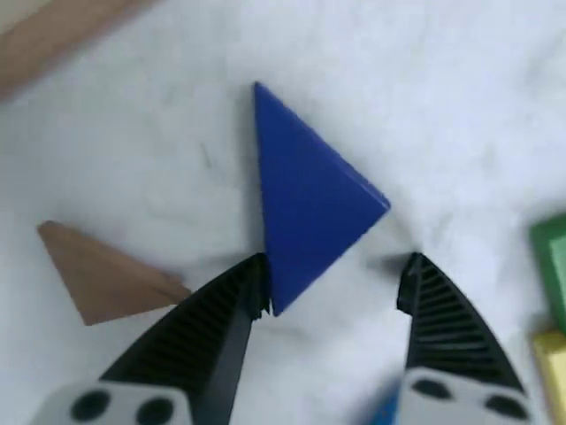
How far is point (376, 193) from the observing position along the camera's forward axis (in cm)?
12.0

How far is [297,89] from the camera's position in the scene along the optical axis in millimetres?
118

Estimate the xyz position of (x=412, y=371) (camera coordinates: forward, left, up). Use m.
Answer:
(0.083, -0.025, -0.033)

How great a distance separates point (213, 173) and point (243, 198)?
0.013 meters

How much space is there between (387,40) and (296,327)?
0.100 m

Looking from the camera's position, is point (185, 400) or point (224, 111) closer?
point (185, 400)

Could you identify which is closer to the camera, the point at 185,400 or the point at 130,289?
the point at 185,400

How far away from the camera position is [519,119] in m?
0.119

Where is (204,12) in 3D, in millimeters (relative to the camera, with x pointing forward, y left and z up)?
(111, 24, 55)

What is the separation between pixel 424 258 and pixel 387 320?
0.034 metres

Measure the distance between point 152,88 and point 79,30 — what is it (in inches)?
0.94

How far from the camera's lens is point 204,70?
0.382ft

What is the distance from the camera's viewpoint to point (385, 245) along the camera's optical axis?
0.135 meters

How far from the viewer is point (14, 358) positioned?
0.508 ft

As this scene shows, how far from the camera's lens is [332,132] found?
0.400 ft

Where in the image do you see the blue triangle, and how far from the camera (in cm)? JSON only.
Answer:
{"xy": [305, 199], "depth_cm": 12.2}

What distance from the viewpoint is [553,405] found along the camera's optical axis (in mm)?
146

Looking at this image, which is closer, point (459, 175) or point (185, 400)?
point (185, 400)
